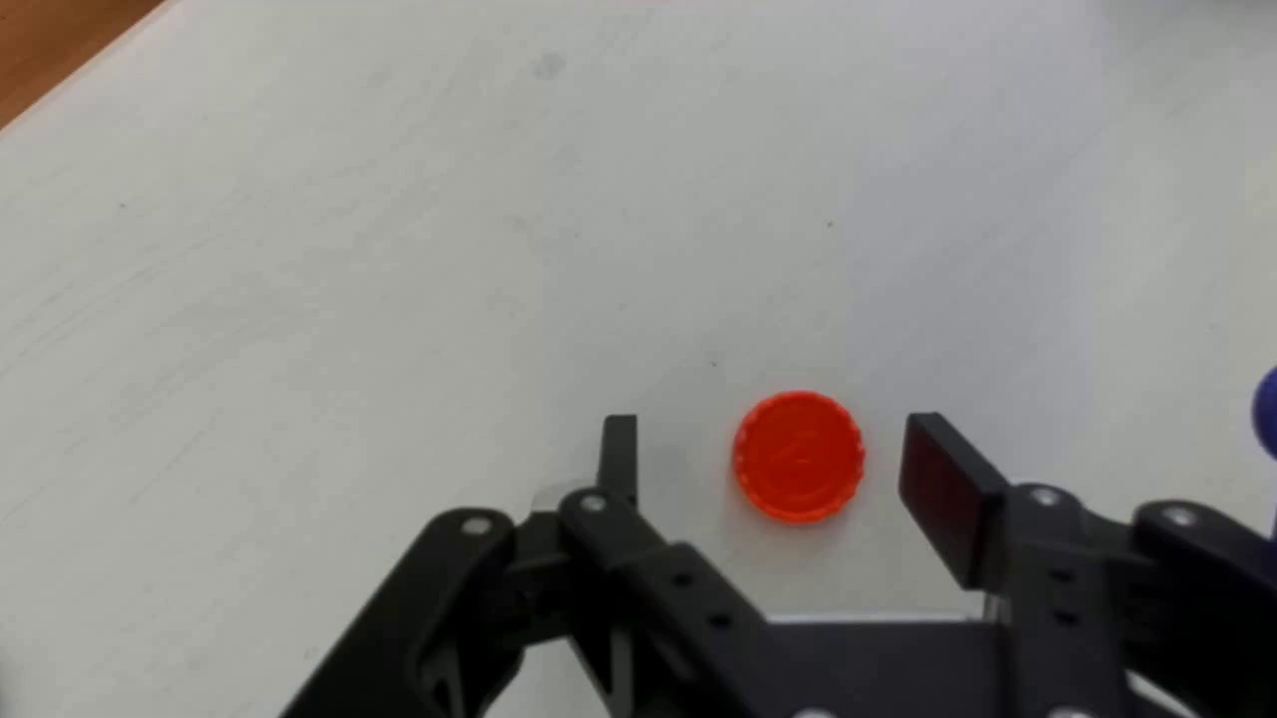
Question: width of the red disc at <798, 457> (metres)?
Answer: 0.033 metres

